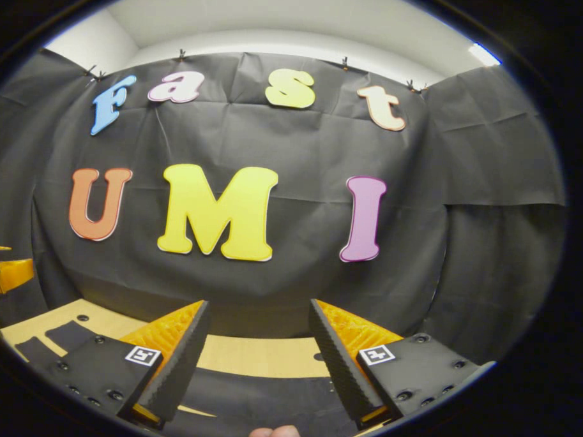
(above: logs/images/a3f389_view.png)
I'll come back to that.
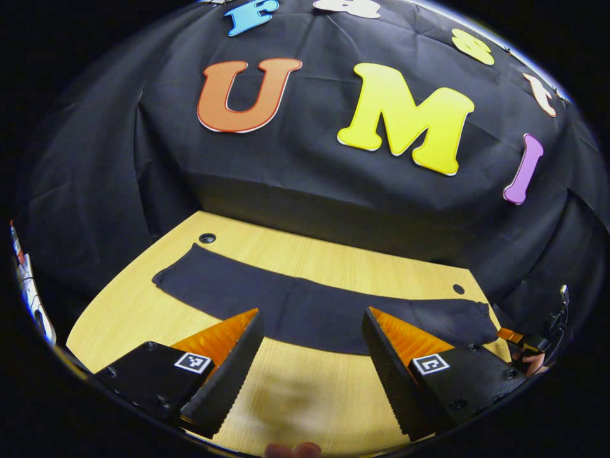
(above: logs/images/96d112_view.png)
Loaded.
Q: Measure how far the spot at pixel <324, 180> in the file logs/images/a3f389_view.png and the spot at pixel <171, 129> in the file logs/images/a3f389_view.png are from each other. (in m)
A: 0.547
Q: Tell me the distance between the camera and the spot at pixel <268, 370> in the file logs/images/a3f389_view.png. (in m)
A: 0.437
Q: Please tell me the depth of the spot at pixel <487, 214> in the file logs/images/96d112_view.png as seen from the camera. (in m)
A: 0.472
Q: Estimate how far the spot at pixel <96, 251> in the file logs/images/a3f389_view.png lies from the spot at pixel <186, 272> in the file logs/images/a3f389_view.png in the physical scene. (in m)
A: 0.340
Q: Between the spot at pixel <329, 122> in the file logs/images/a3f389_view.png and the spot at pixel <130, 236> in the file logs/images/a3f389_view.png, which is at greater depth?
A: spot at pixel <329, 122> in the file logs/images/a3f389_view.png
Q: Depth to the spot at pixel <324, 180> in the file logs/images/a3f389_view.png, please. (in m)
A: 0.644
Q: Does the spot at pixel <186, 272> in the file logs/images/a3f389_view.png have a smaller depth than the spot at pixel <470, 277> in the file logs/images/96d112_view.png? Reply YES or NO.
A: YES
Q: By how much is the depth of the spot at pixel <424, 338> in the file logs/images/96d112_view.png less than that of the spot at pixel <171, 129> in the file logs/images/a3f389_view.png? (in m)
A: 0.455
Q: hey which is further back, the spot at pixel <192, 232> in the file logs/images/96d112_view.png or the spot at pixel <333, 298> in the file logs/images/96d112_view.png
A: spot at pixel <192, 232> in the file logs/images/96d112_view.png
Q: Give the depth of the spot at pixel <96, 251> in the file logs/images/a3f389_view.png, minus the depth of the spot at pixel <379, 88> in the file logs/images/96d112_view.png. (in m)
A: 0.060
